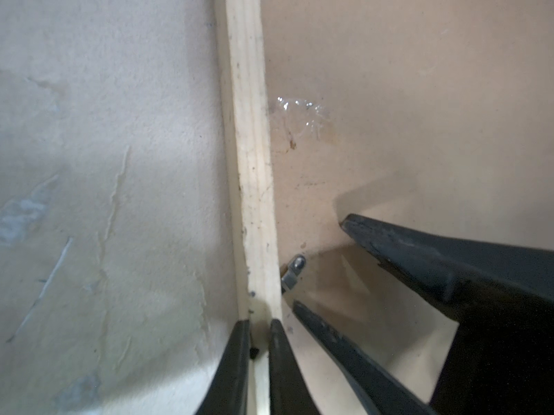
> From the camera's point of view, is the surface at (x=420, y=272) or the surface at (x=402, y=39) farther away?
the surface at (x=402, y=39)
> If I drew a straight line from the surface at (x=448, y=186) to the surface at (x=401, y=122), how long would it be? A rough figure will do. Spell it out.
fifty-three millimetres
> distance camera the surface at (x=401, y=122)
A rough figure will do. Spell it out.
one hundred forty-one millimetres
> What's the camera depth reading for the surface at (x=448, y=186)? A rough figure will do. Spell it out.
one hundred fifty-eight millimetres
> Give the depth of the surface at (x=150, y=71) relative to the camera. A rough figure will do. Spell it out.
ninety-two millimetres
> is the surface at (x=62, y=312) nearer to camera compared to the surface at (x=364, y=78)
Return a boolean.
true
